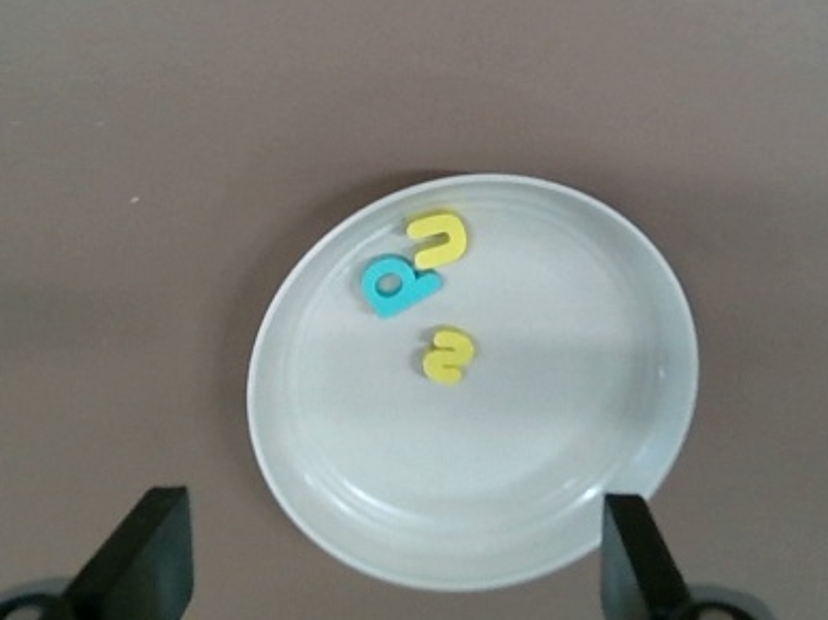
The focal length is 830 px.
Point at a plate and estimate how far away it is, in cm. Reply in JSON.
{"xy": [467, 484], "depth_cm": 39.3}
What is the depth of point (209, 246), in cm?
35.3
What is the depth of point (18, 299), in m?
0.348
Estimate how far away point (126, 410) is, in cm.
36.7
